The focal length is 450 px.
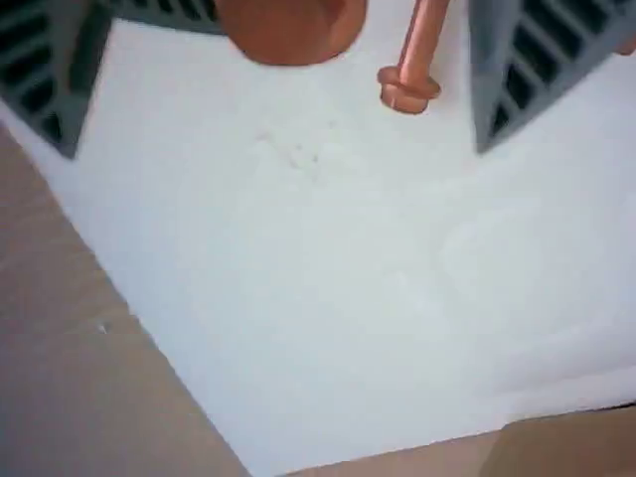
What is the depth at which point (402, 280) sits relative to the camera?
8.28 inches

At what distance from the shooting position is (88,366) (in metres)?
0.240

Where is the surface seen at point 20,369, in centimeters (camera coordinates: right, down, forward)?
(-14.4, 6.8, 22.7)

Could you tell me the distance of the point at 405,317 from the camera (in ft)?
0.709

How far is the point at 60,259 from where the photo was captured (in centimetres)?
25.3

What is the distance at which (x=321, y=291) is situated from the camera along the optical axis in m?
0.226

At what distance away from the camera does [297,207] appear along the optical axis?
21.3 centimetres

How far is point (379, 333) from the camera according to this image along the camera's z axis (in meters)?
0.224

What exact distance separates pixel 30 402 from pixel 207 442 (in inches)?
3.56

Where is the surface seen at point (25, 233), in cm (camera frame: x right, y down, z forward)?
(-15.6, 0.0, 25.1)

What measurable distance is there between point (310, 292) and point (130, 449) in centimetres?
12.2

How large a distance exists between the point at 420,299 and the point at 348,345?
4.6 centimetres

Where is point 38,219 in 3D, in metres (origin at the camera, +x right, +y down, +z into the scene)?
(-0.151, -0.008, 0.255)

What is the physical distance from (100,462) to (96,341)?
0.060m

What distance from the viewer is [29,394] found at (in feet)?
0.738

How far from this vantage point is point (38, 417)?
0.223 meters
